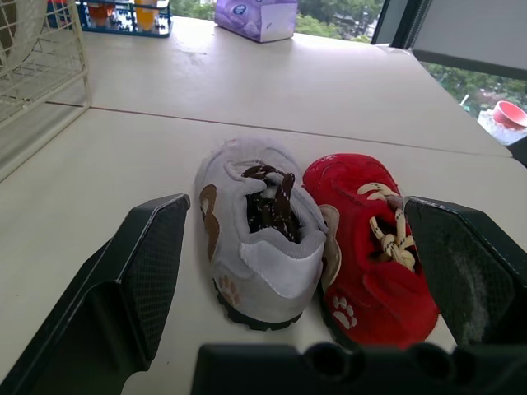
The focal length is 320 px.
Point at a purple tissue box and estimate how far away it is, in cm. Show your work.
Position in the image: (256, 14)
Endpoints: (214, 21), (295, 21)
Size in the image = 295 - 214 = 81 px
Real size ≈ 13.8 cm
Distance = focal length × real size / size in the image = 320 × 13.8 / 81 = 54.5 cm
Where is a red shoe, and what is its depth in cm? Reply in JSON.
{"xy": [370, 263], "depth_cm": 15.0}
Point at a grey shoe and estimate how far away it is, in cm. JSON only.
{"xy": [256, 230], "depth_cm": 15.9}
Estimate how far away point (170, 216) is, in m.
0.087
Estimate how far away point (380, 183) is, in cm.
19.6
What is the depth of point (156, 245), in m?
0.075
